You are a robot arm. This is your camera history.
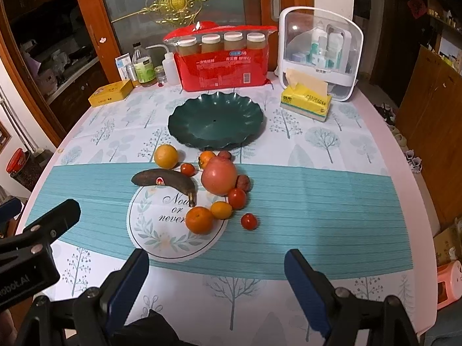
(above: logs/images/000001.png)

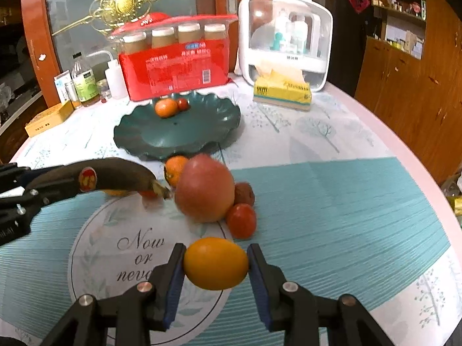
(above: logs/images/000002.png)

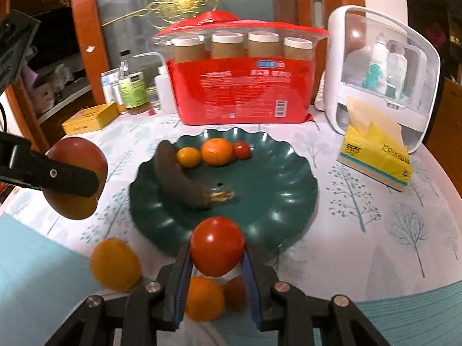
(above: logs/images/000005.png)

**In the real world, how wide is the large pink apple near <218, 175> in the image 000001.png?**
2.4 inches, roughly.

